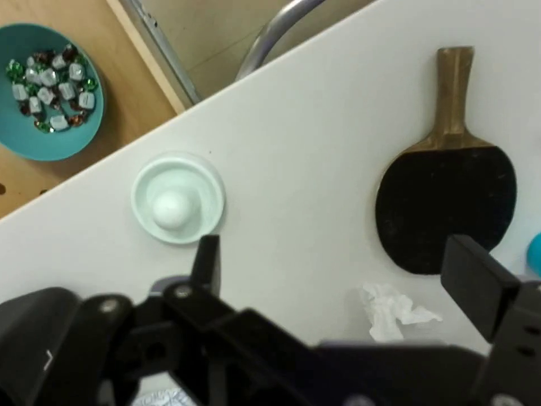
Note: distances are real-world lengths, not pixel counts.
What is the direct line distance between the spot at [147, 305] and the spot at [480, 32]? 42.7 centimeters
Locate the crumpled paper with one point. [388, 312]
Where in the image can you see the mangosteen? not in frame
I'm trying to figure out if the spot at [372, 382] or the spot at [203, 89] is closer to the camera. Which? the spot at [372, 382]
